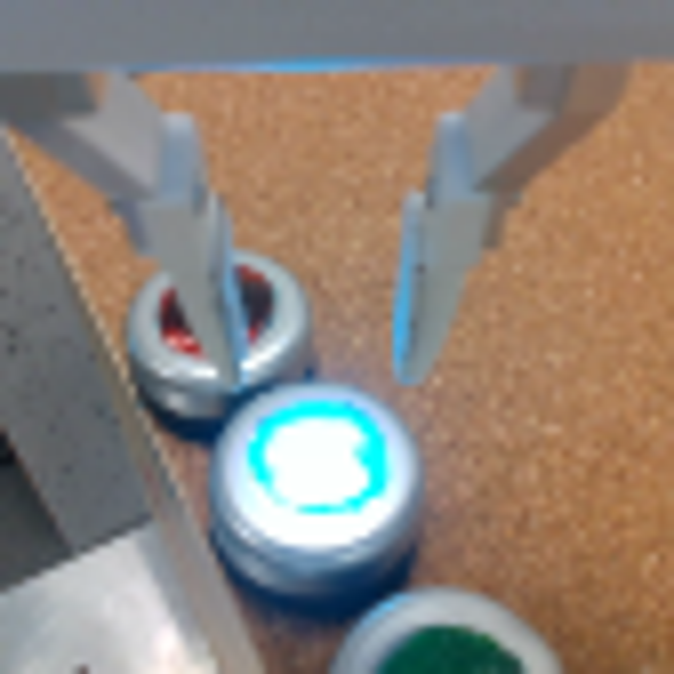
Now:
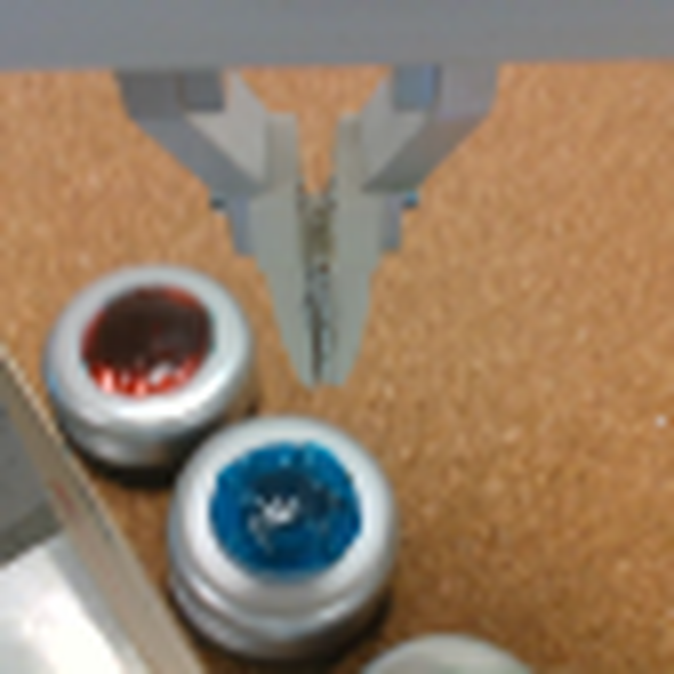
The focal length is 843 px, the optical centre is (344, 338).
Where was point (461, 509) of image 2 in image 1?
[495, 492]
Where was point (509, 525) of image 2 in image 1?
[541, 511]
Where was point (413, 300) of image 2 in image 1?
[471, 301]
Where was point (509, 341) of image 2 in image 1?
[561, 343]
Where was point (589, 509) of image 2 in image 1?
[623, 504]
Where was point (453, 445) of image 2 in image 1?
[494, 433]
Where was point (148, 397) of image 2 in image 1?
[210, 357]
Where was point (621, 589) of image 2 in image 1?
[647, 581]
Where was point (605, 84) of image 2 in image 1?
out of view
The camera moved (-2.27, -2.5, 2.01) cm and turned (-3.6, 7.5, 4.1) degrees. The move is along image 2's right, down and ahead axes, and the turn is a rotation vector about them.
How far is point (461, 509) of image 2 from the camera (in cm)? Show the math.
In image 1: (495, 492)
Lens distortion: small
With the camera's turn undone = (495, 492) rotated by (3.6, -7.5, -4.1) degrees = (391, 429)
Disparity in y = 429 - 509 = -80 px
Pixels from centre = 429 - 338 = 91 px
Depth = (focal length × move down - pixels from centre × move ahead) / disparity = (843 × (-2.5) - 91 × 2.01) / (-80) = (-2107.5 - 182.91) / (-80) = -2290.41 / (-80) = 28.6 cm
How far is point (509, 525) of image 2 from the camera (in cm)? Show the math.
In image 1: (541, 511)
Lens distortion: small
With the camera's turn undone = (541, 511) rotated by (3.6, -7.5, -4.1) degrees = (436, 443)
Disparity in y = 443 - 525 = -82 px
Pixels from centre = 443 - 338 = 105 px
Depth = (focal length × move down - pixels from centre × move ahead) / disparity = (843 × (-2.5) - 105 × 2.01) / (-82) = (-2107.5 - 211.05) / (-82) = -2318.55 / (-82) = 28.3 cm
